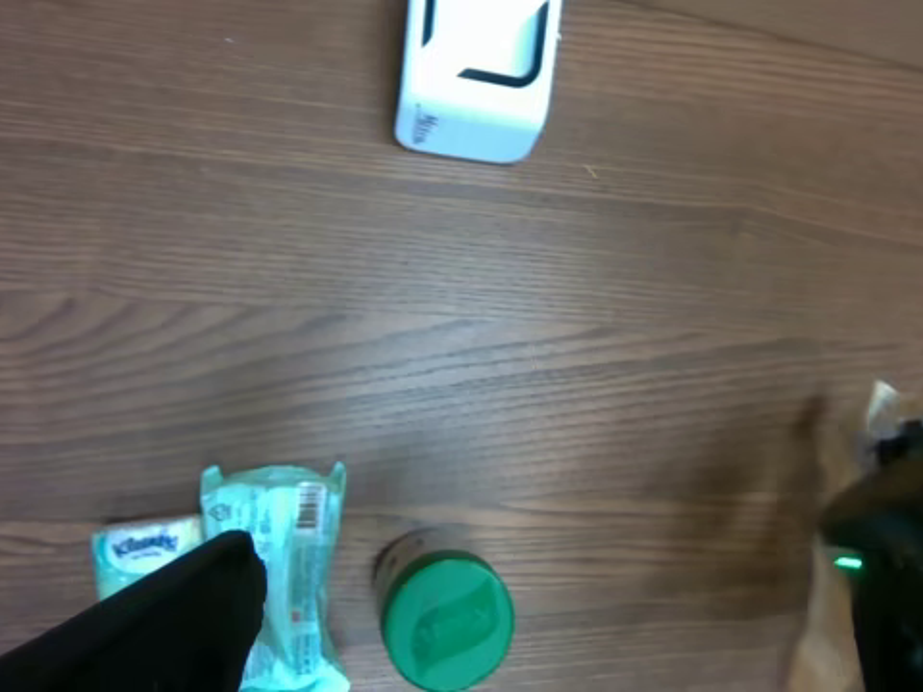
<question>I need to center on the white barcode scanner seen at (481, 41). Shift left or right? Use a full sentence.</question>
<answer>From the hand's current position, the white barcode scanner seen at (481, 41) is to the left.</answer>
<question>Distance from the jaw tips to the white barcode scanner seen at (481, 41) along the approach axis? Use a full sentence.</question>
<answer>Counting only the direction the gripper points, the white barcode scanner seen at (481, 41) is ahead of the jaw tips by 13.1 inches.</answer>
